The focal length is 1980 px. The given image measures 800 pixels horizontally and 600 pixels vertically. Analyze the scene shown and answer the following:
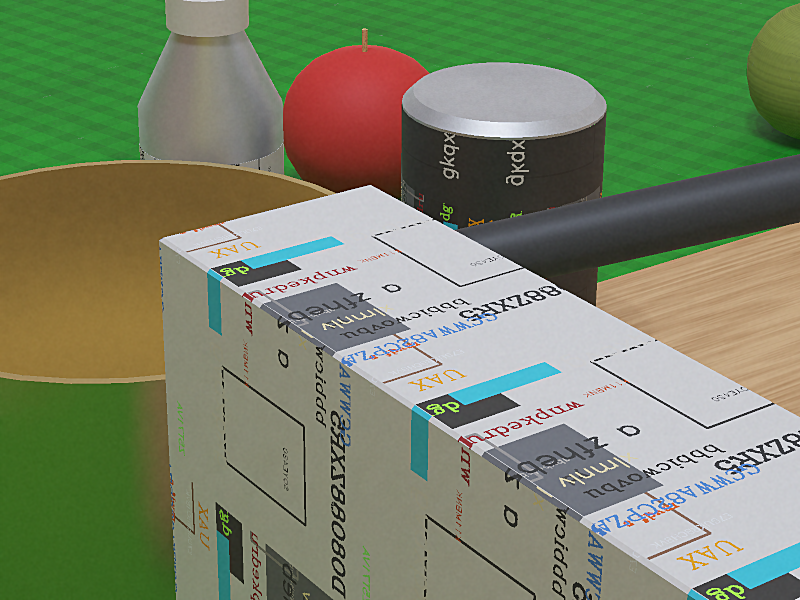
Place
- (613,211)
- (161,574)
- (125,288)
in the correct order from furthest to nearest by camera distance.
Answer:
(125,288), (613,211), (161,574)

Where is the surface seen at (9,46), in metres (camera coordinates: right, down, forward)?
(-0.220, -0.143, 1.116)

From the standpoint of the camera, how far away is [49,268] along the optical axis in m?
0.70

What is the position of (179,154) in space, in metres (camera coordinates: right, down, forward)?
(-0.080, -0.053, 0.717)

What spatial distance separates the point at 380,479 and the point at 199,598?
10.4cm

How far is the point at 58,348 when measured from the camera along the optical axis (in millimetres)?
711

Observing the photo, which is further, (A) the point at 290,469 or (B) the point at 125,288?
(B) the point at 125,288

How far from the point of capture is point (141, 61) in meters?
1.09

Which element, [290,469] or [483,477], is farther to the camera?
[290,469]

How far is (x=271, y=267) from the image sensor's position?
440mm

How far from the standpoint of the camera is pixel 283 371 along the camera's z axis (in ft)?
1.38

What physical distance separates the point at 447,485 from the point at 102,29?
812 millimetres

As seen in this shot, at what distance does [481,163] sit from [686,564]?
0.37 m

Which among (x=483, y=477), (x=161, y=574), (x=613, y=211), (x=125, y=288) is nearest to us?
(x=483, y=477)

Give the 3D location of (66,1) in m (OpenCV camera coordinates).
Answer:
(-0.201, -0.180, 1.196)

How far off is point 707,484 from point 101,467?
9.54 inches

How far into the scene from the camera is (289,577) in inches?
17.40

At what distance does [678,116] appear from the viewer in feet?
3.35

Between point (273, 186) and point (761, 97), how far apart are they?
367 millimetres

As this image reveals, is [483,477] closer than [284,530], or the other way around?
[483,477]

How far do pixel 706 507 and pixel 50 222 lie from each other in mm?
392

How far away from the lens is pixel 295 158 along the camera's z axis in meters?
0.89

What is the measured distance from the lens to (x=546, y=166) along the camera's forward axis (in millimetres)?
691
